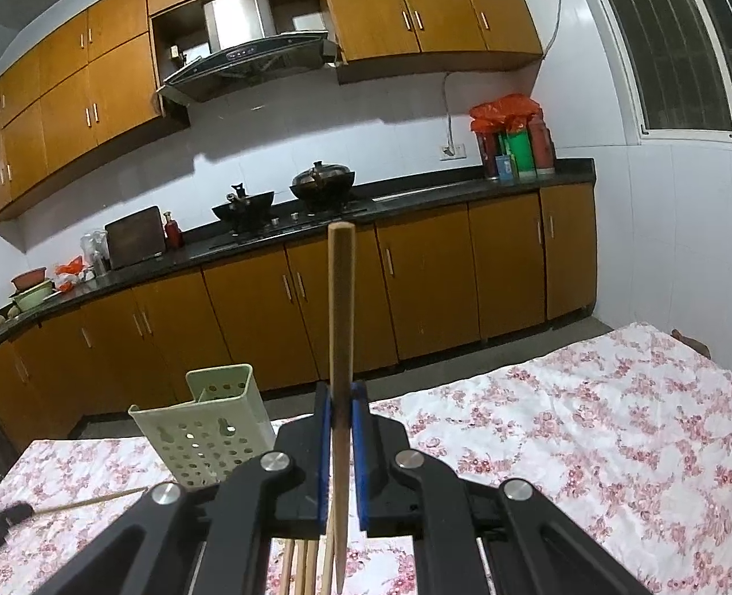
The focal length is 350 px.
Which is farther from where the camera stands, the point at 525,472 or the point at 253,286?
the point at 253,286

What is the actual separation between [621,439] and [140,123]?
2010 mm

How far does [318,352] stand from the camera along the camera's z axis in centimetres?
158.3

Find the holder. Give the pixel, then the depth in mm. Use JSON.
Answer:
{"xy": [205, 426], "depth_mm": 294}

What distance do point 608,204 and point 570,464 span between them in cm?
163.3

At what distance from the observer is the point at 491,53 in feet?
4.743

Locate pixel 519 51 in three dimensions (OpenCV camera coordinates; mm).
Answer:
(849, -1316, 1423)

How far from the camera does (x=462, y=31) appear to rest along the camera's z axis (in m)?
1.370

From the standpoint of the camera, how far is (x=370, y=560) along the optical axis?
9.77 inches

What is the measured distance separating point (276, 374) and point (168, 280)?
26.10 inches

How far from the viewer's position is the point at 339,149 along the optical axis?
184.6 cm

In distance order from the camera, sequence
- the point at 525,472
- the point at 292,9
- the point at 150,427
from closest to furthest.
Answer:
the point at 150,427 < the point at 525,472 < the point at 292,9

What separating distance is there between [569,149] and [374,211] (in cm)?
120.3

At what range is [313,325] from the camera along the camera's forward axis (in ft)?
5.037

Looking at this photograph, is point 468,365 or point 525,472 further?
point 468,365

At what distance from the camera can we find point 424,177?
76.12 inches

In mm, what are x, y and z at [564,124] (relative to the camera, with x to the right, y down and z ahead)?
(1109, -947, 1545)

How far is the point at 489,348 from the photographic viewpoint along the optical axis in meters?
1.688
